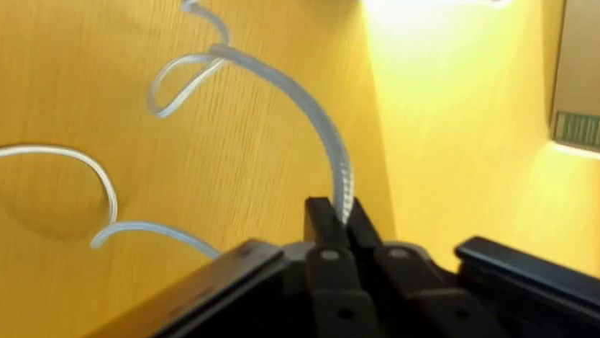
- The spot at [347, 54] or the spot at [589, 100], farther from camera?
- The spot at [589, 100].
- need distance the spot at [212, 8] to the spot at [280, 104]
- Roughly 0.114 metres.
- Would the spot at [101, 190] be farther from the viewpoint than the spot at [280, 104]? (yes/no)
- No.
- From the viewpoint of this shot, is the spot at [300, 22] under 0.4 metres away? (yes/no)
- No.
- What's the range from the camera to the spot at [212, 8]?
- Roughly 0.464 metres.
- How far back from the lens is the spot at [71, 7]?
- Roughly 0.402 metres.
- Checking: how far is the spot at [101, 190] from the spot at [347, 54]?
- Roughly 0.281 metres.
